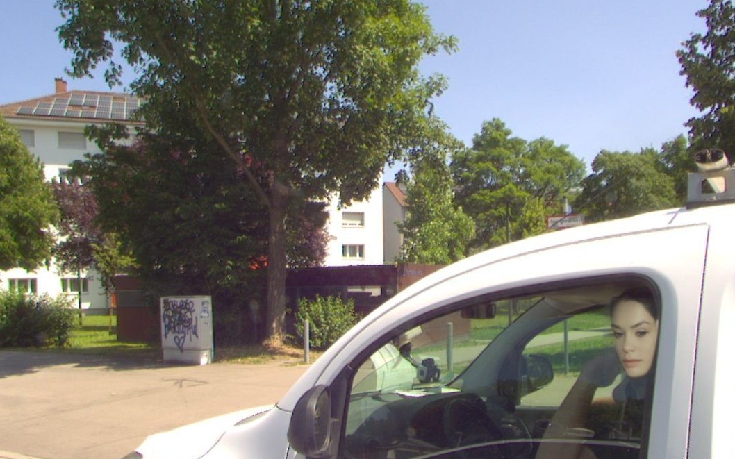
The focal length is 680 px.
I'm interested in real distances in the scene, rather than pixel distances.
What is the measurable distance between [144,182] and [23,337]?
23.8ft

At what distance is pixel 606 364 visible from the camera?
182cm

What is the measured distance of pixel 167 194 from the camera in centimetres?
1581

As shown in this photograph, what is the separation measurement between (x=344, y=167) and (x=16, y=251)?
20.0 m

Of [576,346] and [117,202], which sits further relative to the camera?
[117,202]

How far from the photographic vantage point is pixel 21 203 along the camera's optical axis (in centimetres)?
2948

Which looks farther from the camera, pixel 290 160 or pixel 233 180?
pixel 233 180

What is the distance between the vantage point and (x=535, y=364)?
193cm

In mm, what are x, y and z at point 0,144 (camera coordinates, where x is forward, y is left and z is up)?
(29211, 15621, 3422)

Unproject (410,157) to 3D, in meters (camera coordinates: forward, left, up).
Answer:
(19.25, -1.20, 1.89)

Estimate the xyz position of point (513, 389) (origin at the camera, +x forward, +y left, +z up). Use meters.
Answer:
(3.25, -0.70, -0.74)

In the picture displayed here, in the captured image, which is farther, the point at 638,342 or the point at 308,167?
the point at 308,167

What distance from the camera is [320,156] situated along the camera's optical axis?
53.1 ft

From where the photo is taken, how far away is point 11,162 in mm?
30526

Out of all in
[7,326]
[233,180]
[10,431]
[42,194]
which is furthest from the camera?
[42,194]

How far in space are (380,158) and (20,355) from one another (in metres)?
10.0

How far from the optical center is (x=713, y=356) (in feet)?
4.85

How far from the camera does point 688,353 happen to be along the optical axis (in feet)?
5.12

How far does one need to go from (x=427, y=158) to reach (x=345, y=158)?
129 inches

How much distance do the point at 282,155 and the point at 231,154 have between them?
1162 millimetres

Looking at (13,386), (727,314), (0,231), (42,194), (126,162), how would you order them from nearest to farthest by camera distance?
(727,314) < (13,386) < (126,162) < (0,231) < (42,194)

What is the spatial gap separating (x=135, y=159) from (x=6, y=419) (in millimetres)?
9250

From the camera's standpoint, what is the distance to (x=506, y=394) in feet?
10.9
